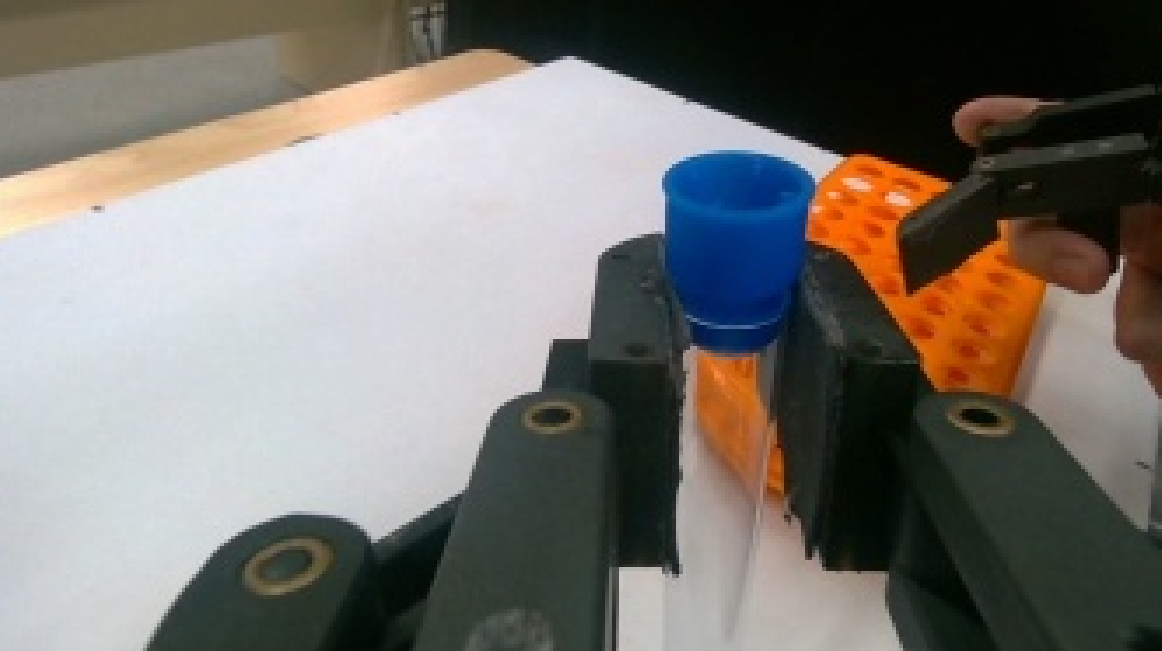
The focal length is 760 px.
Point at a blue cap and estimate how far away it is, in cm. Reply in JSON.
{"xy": [740, 194], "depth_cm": 9.8}
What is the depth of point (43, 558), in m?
0.239
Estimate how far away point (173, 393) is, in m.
0.303
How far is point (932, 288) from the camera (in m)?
0.344
